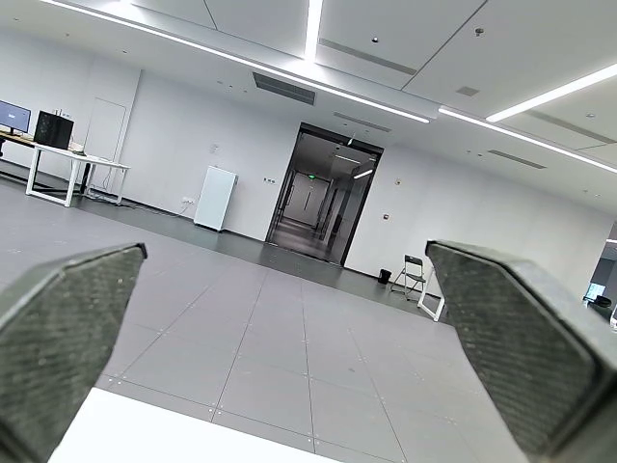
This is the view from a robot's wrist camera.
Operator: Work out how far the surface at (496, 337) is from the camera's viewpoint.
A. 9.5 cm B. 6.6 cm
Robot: B. 6.6 cm
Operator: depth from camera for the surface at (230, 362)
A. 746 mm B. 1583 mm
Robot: B. 1583 mm
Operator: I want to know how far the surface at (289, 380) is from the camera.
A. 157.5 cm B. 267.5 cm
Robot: A. 157.5 cm
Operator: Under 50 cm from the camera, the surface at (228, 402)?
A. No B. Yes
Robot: A. No
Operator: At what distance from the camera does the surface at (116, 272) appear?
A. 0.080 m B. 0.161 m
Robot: A. 0.080 m
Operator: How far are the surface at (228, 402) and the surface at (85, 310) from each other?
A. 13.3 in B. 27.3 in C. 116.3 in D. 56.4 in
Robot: D. 56.4 in
